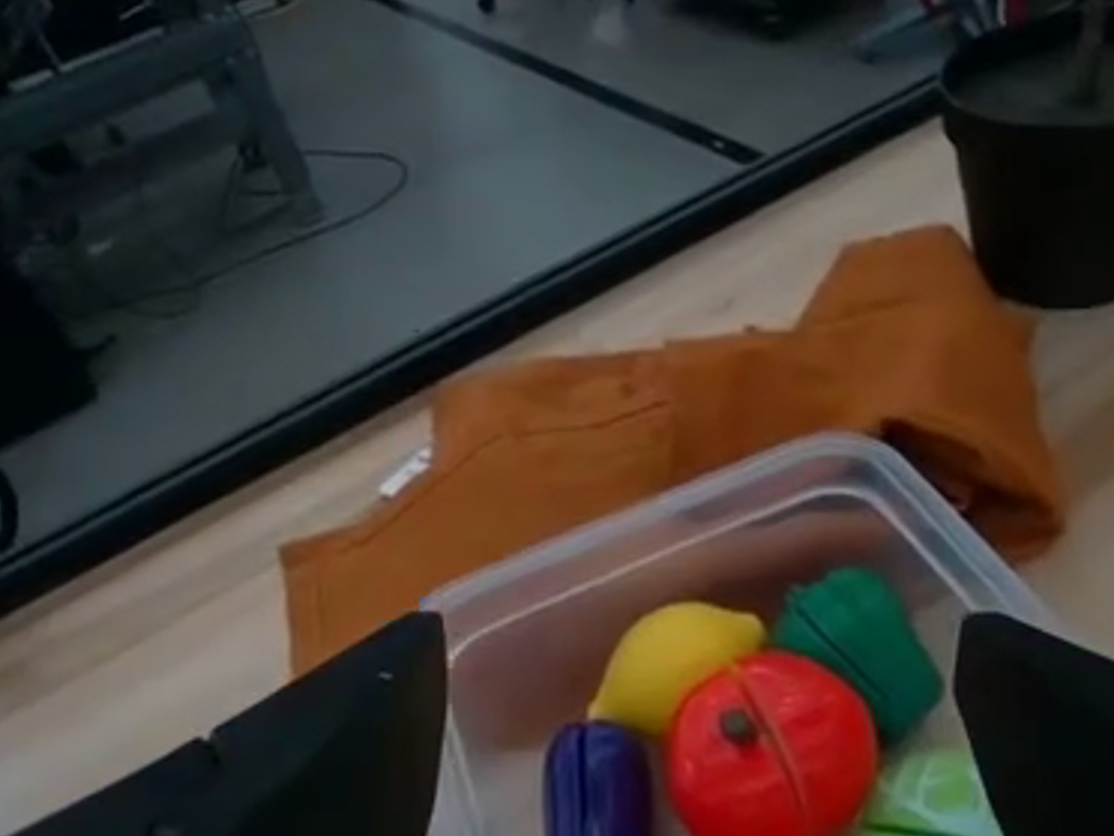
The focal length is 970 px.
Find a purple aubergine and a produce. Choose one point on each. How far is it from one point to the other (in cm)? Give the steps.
Purple aubergine: pixel (594, 759), depth ≈ 28.9 cm
Produce: pixel (774, 738), depth ≈ 25.6 cm
Offset across the image ≈ 5.0 cm
Depth offset = 28.9 - 25.6 = 3.3 cm
Total distance = sqrt(offset across the image^2 + depth offset^2) = sqrt(5.0^2 + 3.3^2) = 6.0 cm
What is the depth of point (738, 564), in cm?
32.9
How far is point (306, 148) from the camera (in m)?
3.069
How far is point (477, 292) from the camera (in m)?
2.244
